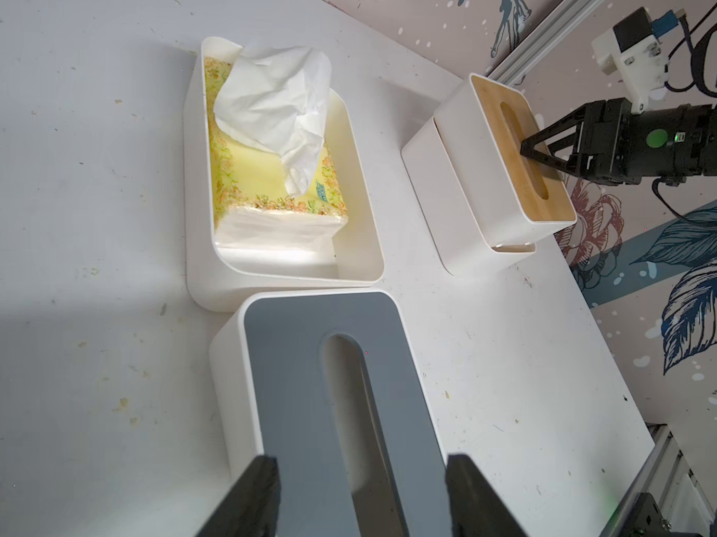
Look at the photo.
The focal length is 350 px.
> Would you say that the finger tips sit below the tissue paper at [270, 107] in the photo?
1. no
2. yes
2.
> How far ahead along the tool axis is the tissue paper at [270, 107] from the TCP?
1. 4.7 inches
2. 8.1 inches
2.
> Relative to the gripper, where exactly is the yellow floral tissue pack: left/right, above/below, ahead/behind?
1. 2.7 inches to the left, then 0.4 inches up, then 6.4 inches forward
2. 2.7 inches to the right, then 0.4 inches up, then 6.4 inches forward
1.
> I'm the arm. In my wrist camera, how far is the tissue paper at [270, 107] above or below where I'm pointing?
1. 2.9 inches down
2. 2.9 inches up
2.
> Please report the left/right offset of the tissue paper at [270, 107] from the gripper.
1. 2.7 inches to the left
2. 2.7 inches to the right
1.
